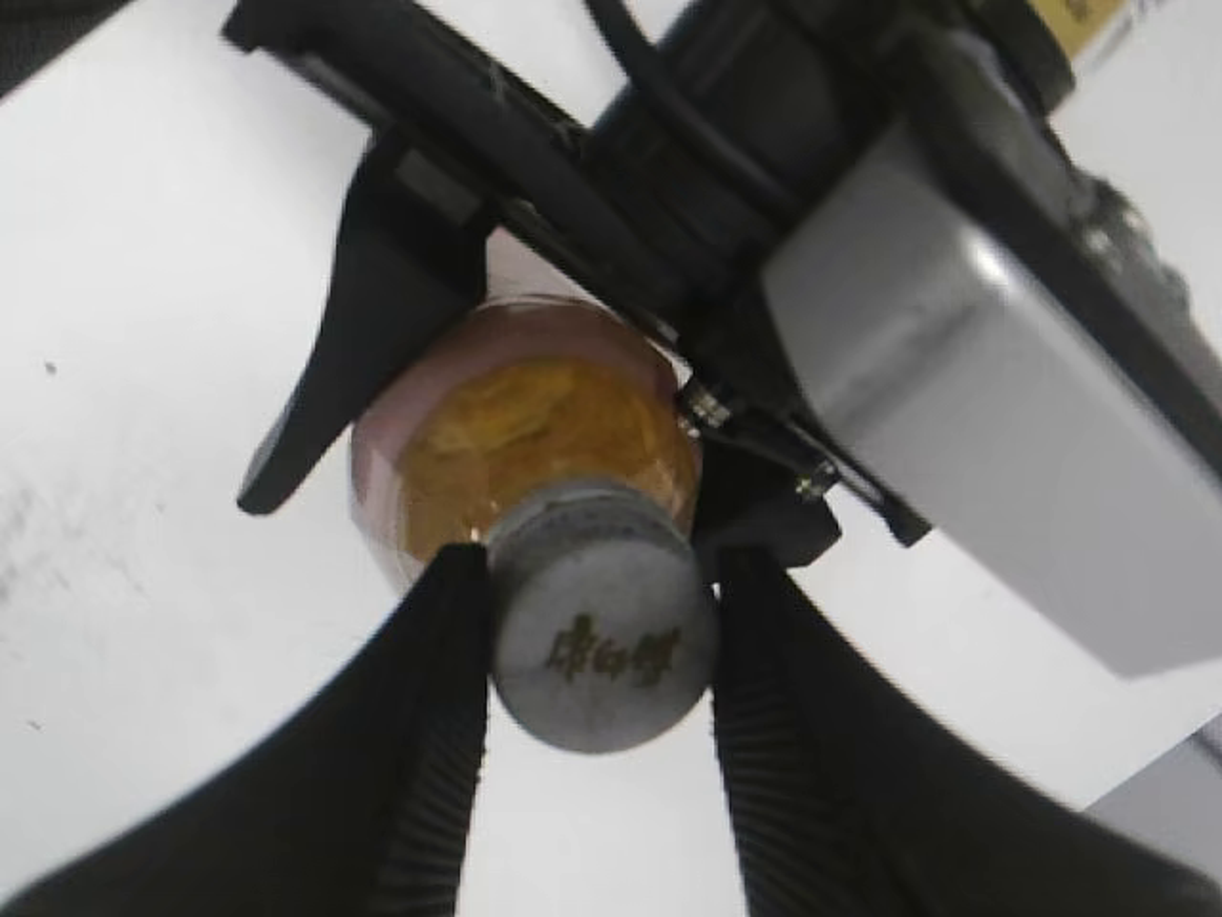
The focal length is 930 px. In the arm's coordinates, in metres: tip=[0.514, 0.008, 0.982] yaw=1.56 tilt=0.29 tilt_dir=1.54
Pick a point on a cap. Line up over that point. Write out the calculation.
Cap: at (602, 640)
Where the gripper would land: (606, 620)
Offset right in the picture ≈ -0.002 m
Offset up in the picture ≈ 0.002 m
Picture right, in the arm's axes = (cos(yaw), sin(yaw)) = (cos(1.56), sin(1.56)) = (0.011, 1.000)
Picture up, in the arm's axes = (-sin(yaw), cos(yaw)) = (-1.000, 0.011)
Move = offset right × picture right + offset up × picture up = -0.002 × (0.011, 1.000) + 0.002 × (-1.000, 0.011) = (-0.002, -0.002) m
Target = tip + move = (0.514, 0.008) + (-0.002, -0.002) = (0.512, 0.006) m
Distance to move = √((-0.002)² + (-0.002)²) = 0.003 m
Already lined up (within 0.02 m)? 0.003 < 0.02, so yes
